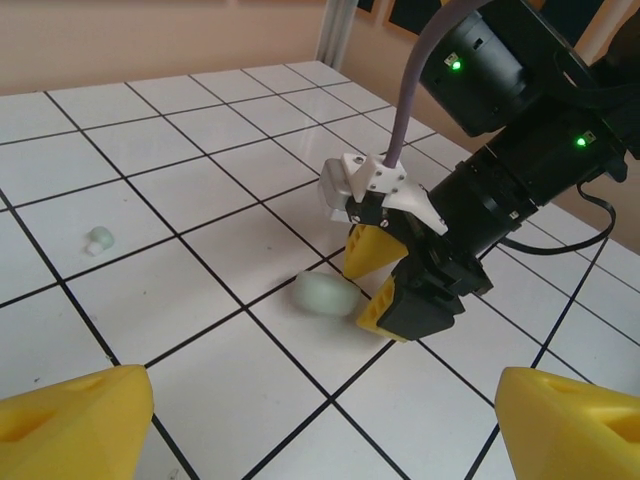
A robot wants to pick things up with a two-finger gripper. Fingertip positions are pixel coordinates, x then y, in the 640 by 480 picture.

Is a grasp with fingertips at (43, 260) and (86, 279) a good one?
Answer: No

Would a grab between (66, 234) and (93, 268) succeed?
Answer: No

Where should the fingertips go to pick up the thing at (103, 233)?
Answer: [[80, 226], [121, 257]]

